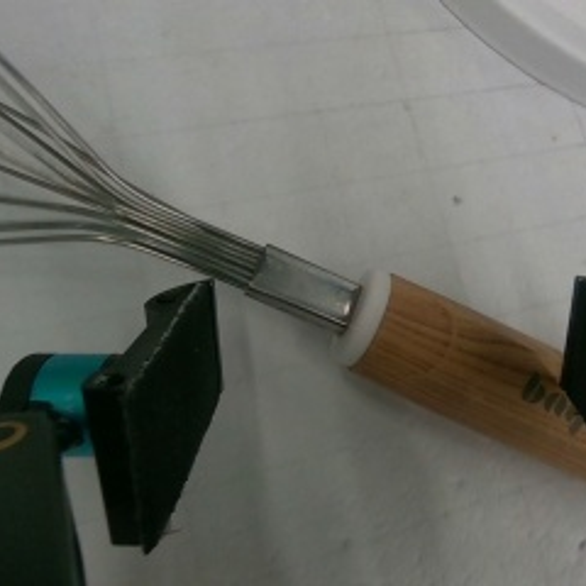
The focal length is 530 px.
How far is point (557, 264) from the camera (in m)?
0.133
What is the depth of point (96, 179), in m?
0.115
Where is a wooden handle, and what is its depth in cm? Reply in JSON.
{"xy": [443, 355], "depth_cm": 10.2}
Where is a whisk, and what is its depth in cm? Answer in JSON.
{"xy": [413, 340], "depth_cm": 10.1}
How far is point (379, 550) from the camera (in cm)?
11.0
